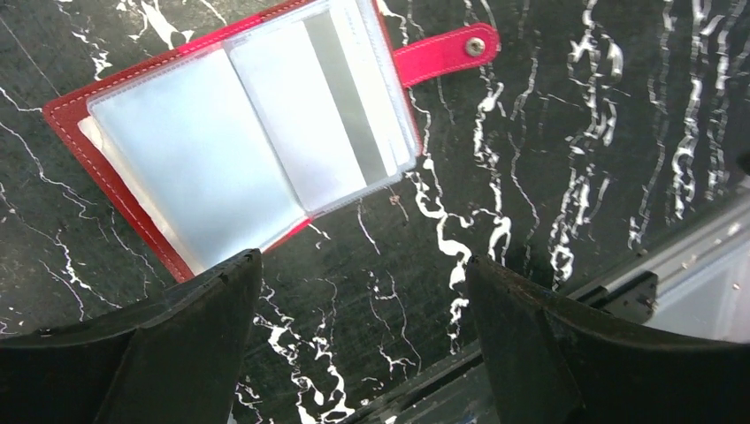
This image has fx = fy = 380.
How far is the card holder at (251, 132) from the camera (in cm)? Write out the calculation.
Actual span ~ 20.2 cm
Edge pixels: (109, 196), (495, 31)
Span in pixels = sqrt((495 - 109)**2 + (196 - 31)**2) = 420 px
Depth = focal length * actual span / span in pixels = 380 * 20.2 / 420 = 18.3 cm
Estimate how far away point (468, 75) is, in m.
0.24
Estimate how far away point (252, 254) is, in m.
0.14
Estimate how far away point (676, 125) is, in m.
0.34
